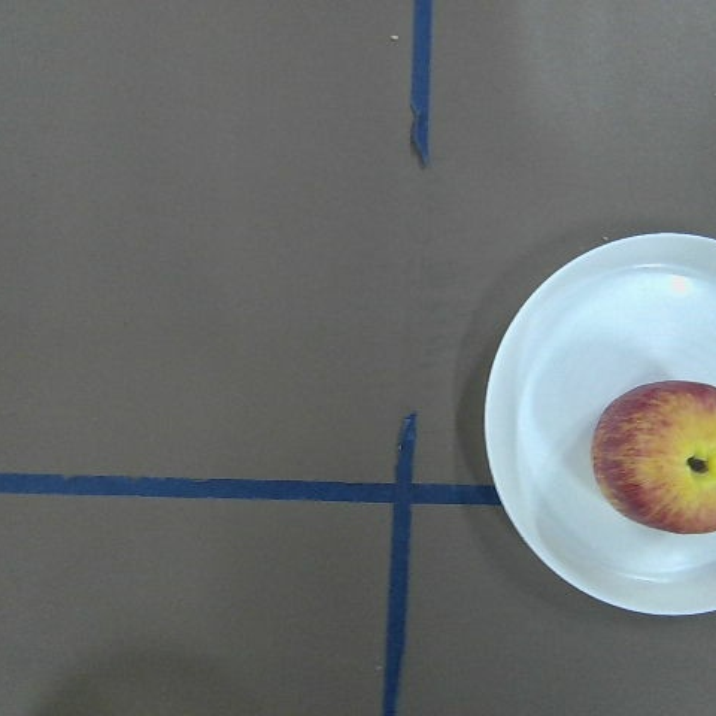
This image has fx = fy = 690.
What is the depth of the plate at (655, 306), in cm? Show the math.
Physical size ≈ 18.5 cm
Edge pixels: (669, 234), (669, 613)
Size in the image = 613 − 234 = 379 px
Depth = focal length × physical size / size in the image = 690 × 18.5 / 379 = 33.7 cm
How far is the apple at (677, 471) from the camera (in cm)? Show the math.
Physical size ≈ 6.5 cm
Edge pixels: (677, 381), (677, 531)
Size in the image = 531 − 381 = 150 px
Depth = focal length × physical size / size in the image = 690 × 6.5 / 150 = 29.9 cm
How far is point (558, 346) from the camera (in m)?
0.348
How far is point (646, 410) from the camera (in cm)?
30.0
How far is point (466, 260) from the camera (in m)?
0.358
